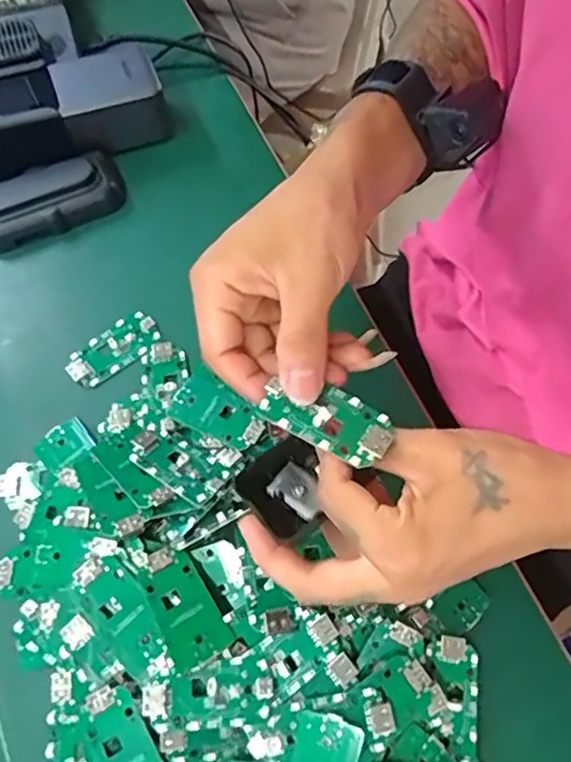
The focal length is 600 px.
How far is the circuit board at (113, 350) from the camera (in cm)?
41.2
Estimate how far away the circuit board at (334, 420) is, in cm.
27.9
